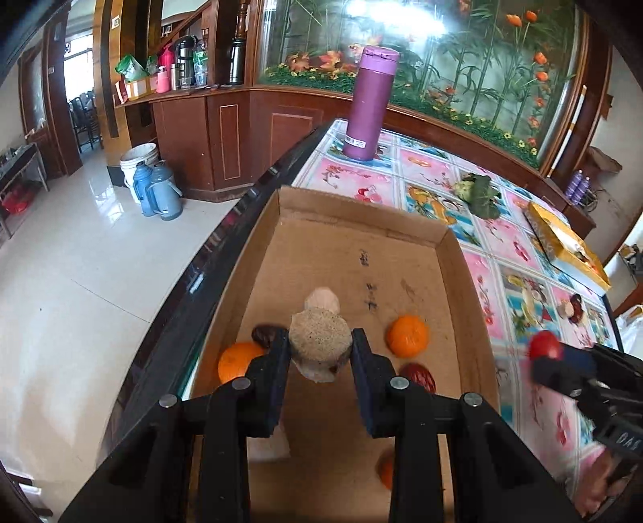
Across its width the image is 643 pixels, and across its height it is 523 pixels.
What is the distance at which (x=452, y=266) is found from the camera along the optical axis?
0.243 m

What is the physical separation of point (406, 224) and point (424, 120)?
1108mm

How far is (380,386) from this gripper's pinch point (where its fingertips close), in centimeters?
5.7

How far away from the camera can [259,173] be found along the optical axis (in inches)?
57.60

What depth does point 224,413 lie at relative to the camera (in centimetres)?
6.1

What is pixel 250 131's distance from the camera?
1.241 metres

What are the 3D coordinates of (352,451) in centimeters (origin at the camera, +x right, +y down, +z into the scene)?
(2.2, 12.3, 13.5)

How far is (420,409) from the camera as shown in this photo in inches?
2.46

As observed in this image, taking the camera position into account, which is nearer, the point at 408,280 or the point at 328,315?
the point at 328,315

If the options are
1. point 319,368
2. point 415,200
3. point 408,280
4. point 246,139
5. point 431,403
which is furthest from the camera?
point 246,139

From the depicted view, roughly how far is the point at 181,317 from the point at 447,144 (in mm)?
1377

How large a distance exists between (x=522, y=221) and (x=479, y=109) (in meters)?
1.034

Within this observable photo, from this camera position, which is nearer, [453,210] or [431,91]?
[453,210]

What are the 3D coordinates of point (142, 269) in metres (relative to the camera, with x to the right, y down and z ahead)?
(-0.957, -0.008, 1.081)

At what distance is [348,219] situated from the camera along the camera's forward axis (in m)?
0.273

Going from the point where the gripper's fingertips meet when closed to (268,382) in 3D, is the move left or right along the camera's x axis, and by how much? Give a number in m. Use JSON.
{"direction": "left", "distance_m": 0.018}

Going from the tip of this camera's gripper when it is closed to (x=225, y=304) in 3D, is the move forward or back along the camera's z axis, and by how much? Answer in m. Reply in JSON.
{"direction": "forward", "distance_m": 0.033}

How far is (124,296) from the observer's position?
37.83 inches

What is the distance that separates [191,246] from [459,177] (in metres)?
1.274

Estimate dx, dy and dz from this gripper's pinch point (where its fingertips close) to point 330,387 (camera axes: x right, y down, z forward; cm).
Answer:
(0.7, 4.9, 3.4)

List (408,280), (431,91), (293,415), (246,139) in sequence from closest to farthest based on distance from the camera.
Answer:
(293,415), (408,280), (431,91), (246,139)

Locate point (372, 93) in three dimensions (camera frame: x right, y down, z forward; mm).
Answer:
(87, -295, 328)

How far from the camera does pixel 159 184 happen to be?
1152mm

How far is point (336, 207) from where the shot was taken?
0.264 metres

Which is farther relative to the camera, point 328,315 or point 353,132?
point 353,132

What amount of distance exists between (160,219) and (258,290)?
5.024 feet

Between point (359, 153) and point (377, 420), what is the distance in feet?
1.446
